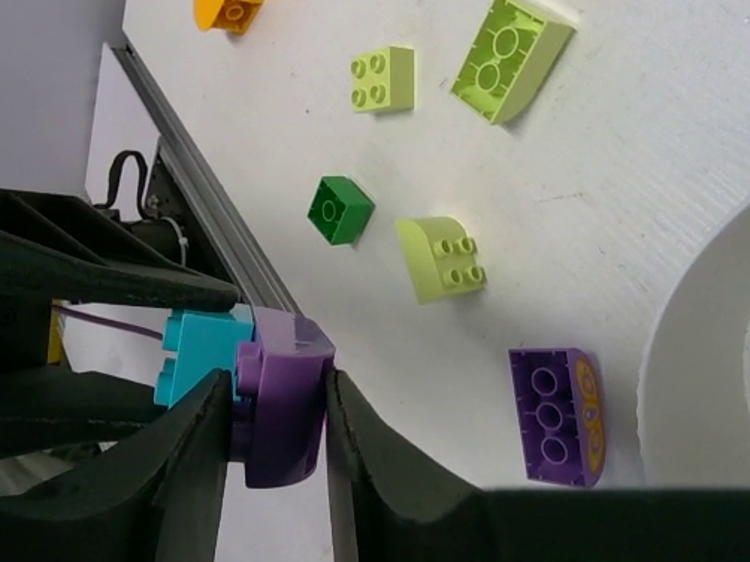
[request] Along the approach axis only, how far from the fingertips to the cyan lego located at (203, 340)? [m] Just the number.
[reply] 0.012
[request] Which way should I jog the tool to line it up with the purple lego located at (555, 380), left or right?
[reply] right
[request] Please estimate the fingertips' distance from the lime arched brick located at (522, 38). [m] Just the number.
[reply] 0.198
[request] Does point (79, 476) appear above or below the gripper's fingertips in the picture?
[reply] below
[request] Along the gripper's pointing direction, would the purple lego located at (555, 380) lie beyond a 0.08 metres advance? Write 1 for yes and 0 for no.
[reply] 0
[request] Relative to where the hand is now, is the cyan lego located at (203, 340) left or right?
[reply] left
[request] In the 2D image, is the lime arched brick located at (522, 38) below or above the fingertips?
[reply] above
